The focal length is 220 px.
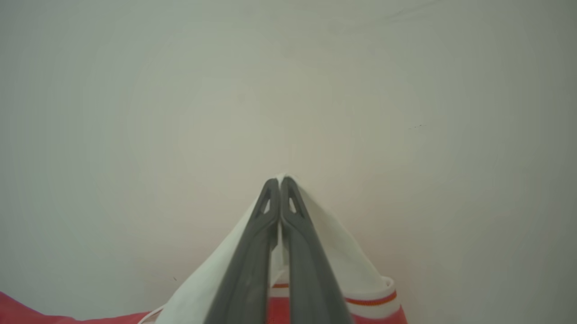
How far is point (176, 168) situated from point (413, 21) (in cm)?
36.2

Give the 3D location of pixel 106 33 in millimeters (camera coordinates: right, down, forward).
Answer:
(-261, -208, 301)

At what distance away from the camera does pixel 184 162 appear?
33.1 centimetres

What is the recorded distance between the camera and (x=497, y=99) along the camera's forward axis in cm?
24.0

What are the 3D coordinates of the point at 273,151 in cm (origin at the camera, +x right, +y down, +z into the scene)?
(-2.2, -3.8, 30.7)

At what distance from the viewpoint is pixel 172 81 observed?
0.999ft

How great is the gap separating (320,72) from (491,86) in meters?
0.193

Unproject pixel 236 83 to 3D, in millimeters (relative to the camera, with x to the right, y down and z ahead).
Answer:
(-69, -126, 292)

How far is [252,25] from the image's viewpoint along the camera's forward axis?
27.2 cm

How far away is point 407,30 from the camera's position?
0.243 meters

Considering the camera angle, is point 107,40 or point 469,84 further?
point 107,40

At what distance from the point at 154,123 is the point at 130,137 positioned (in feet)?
0.164

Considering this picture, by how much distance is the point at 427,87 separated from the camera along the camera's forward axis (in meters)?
0.253

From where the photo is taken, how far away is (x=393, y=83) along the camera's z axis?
0.258m

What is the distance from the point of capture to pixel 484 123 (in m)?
0.249

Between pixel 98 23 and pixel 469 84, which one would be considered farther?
pixel 98 23

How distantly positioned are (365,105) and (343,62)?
5.8 centimetres

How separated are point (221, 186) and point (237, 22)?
0.718ft

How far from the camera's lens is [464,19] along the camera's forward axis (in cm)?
22.9

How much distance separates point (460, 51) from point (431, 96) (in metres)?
0.055

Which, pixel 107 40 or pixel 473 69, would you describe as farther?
pixel 107 40
